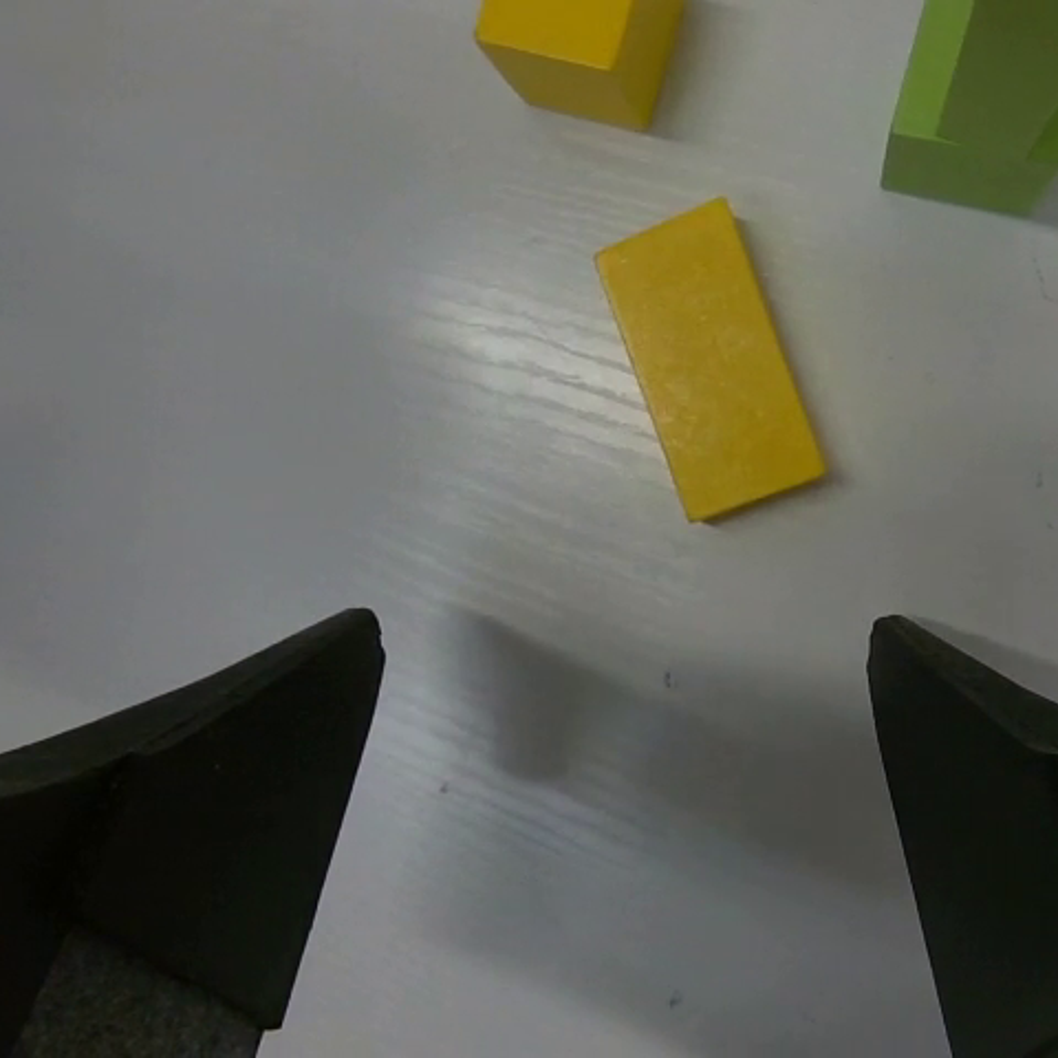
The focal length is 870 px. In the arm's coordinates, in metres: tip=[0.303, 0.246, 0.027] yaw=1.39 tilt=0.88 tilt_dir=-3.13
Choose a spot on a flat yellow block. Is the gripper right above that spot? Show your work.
Flat yellow block: at (710, 358)
Spot straight below the gripper: (637, 625)
Gap right in the image ≈ 0.015 m
Gap up in the image ≈ 0.046 m
Image right, in the arm's axes = (cos(yaw), sin(yaw)) = (cos(1.39), sin(1.39)) = (0.180, 0.984)
Image up, in the arm's axes = (-sin(yaw), cos(yaw)) = (-0.984, 0.180)
Move = gap right · image right + gap up · image up = 0.015 · (0.180, 0.984) + 0.046 · (-0.984, 0.180) = (-0.043, 0.023) m
Target = tip + move = (0.303, 0.246) + (-0.043, 0.023) = (0.260, 0.269) m
Distance to move = √((-0.043)² + 0.023²) = 0.049 m
Lined up (within 0.02 m)? 0.049 ≥ 0.02, so no
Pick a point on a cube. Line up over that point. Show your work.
Cube: at (580, 49)
Spot straight below the gripper: (637, 625)
Gap right in the image ≈ -0.003 m
Gap up in the image ≈ 0.092 m
Image right, in the arm's axes = (cos(yaw), sin(yaw)) = (cos(1.39), sin(1.39)) = (0.180, 0.984)
Image up, in the arm's axes = (-sin(yaw), cos(yaw)) = (-0.984, 0.180)
Move = gap right · image right + gap up · image up = -0.003 · (0.180, 0.984) + 0.092 · (-0.984, 0.180) = (-0.091, 0.014) m
Target = tip + move = (0.303, 0.246) + (-0.091, 0.014) = (0.212, 0.260) m
Distance to move = √((-0.091)² + 0.014²) = 0.092 m
Lined up before the move (within 0.02 m)? 0.092 ≥ 0.02, so no
